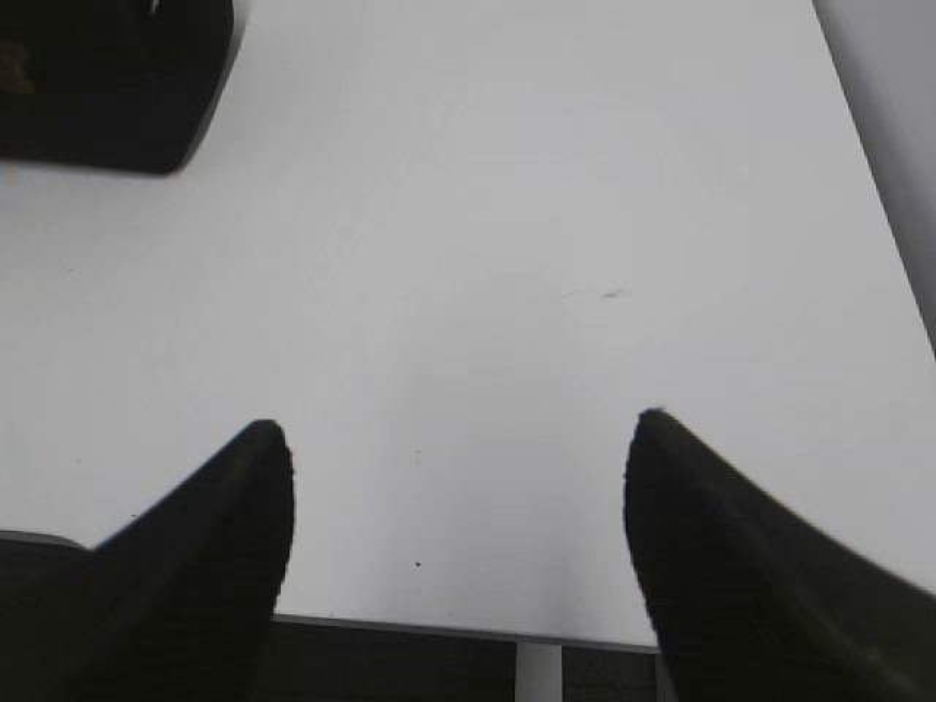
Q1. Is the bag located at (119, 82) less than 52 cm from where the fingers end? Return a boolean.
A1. true

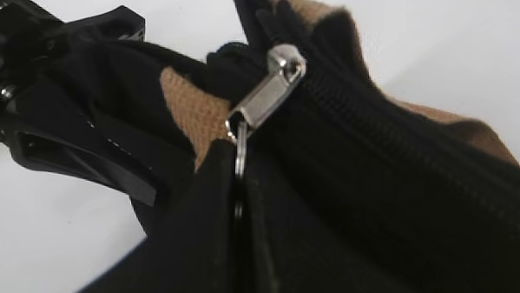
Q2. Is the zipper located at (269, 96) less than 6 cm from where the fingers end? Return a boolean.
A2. true

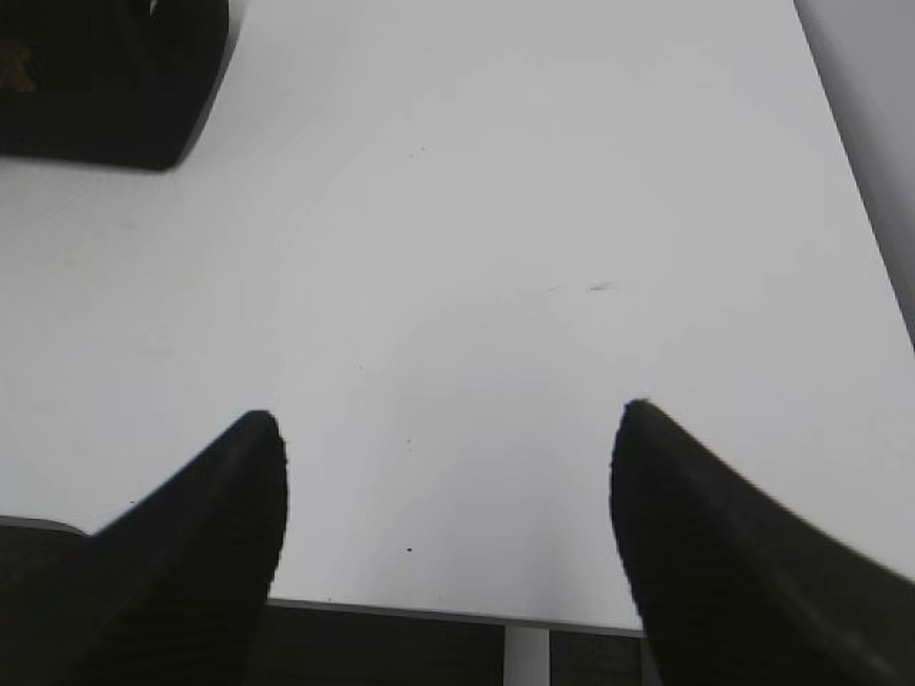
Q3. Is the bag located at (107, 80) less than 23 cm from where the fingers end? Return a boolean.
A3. false

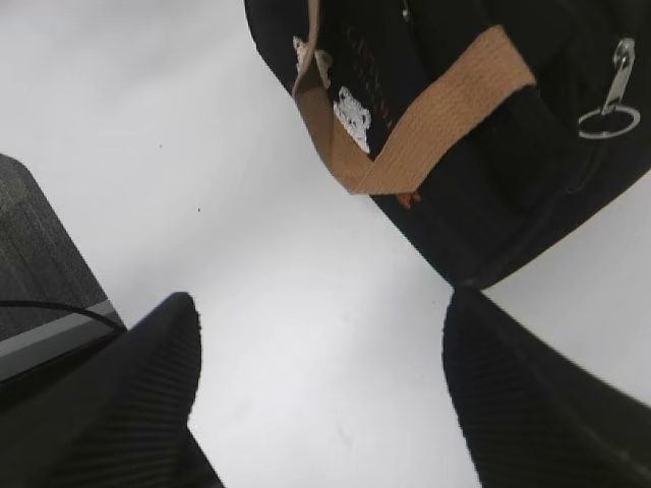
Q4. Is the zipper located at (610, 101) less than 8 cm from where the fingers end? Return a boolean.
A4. false

